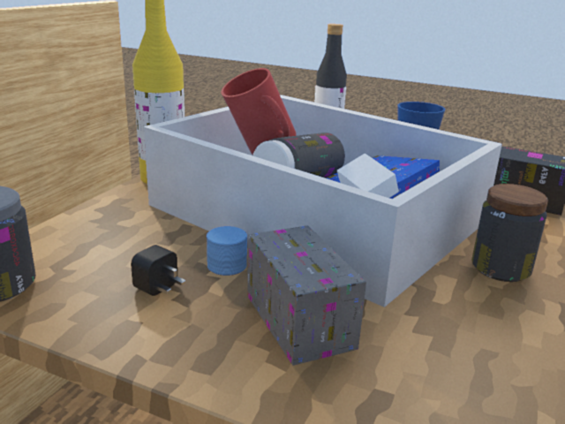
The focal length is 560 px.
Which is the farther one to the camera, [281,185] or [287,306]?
[281,185]

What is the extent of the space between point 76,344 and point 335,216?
0.294 m

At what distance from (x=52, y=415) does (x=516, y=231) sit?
1152 mm

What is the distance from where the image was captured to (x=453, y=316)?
606 mm

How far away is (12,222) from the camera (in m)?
0.579

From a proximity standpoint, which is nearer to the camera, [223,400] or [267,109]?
[223,400]

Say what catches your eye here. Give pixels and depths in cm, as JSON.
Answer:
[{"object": "mug", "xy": [257, 108], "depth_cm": 78.4}, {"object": "jar", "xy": [509, 232], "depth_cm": 64.6}, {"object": "box", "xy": [305, 293], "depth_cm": 49.4}, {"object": "block", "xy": [368, 177], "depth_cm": 68.0}]

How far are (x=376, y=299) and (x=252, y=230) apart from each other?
0.185 meters

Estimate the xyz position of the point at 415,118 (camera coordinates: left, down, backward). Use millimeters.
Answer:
(-241, -169, -1025)

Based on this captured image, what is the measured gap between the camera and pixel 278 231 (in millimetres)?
601

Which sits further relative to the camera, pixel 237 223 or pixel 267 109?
pixel 267 109

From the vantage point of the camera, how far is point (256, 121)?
2.609ft

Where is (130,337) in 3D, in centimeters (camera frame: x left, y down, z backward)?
(14.9, 12.3, -55.1)

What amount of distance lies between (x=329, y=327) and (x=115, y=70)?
1048 millimetres

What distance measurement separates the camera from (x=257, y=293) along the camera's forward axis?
1.942 feet

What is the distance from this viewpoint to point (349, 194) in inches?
23.69

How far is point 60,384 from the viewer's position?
140.8cm

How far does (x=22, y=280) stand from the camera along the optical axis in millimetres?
605
